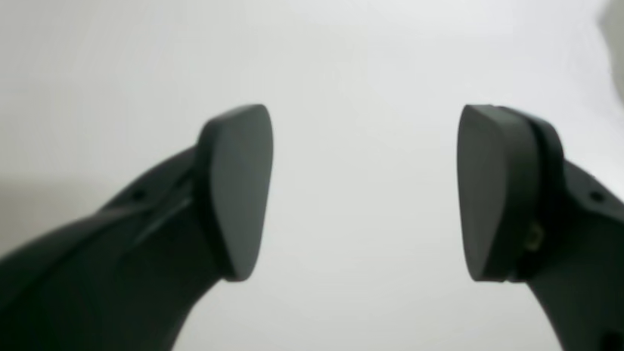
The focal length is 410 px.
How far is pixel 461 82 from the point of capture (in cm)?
22.1

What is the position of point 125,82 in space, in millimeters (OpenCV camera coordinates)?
(-95, -49, 228)

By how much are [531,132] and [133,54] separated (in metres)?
0.213

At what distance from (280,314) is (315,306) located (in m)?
0.017

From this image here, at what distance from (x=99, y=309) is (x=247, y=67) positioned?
17.7cm

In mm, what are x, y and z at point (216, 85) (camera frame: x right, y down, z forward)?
(-49, -48, 226)

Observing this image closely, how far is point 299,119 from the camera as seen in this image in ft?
0.730

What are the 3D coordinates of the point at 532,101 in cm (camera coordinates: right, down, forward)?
(12.6, -4.2, 21.8)

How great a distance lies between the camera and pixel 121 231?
72mm

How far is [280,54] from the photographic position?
22.7 cm

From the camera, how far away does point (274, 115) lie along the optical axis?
0.223 meters

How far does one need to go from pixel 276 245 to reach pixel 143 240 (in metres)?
0.144

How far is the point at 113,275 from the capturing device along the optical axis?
0.228 ft

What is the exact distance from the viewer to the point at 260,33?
229 mm

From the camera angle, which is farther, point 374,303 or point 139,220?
point 374,303

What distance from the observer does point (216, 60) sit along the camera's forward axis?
0.228 meters

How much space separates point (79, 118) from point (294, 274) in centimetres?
13.4

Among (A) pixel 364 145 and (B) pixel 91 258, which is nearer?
(B) pixel 91 258

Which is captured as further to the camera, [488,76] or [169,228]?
[488,76]

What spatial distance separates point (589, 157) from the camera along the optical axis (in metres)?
0.213

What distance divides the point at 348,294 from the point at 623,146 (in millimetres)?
179
